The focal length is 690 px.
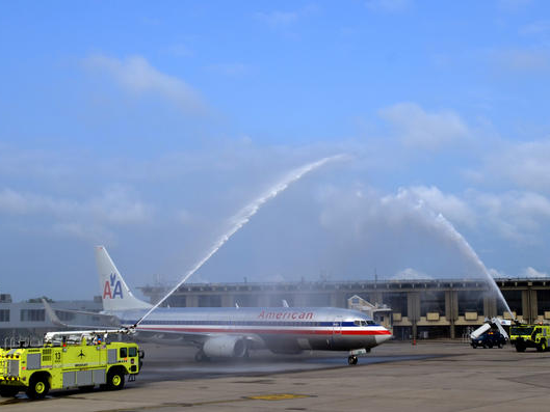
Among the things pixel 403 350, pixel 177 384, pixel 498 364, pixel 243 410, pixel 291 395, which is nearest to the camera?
pixel 243 410

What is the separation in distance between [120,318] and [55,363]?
112 ft

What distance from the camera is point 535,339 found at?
61963mm

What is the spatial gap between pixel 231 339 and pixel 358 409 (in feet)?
101

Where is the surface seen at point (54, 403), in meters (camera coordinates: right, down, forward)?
(-9.23, 8.28, 29.17)

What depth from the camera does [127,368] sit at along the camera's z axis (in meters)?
35.0

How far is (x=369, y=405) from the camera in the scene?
26.0 meters

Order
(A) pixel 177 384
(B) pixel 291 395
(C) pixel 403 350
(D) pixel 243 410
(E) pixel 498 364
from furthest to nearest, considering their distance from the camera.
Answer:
1. (C) pixel 403 350
2. (E) pixel 498 364
3. (A) pixel 177 384
4. (B) pixel 291 395
5. (D) pixel 243 410

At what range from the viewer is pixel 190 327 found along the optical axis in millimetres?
59904

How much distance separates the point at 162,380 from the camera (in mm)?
39740

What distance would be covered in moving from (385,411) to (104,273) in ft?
164

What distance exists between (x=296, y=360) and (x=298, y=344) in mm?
3051

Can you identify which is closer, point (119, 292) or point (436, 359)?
point (436, 359)

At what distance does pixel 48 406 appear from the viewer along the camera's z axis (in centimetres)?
2806

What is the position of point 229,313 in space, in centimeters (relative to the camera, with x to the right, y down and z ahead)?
(-385, 911, 5850)

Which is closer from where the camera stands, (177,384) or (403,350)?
(177,384)

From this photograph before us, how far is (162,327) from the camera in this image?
61613mm

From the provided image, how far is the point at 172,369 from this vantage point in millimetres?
48778

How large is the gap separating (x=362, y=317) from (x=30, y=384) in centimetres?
2735

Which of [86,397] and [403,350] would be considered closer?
[86,397]

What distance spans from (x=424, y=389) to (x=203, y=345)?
29.3 meters

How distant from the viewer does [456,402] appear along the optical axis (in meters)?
26.4

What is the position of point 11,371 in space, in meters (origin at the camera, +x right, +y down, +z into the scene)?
(-11.48, 7.22, 30.41)
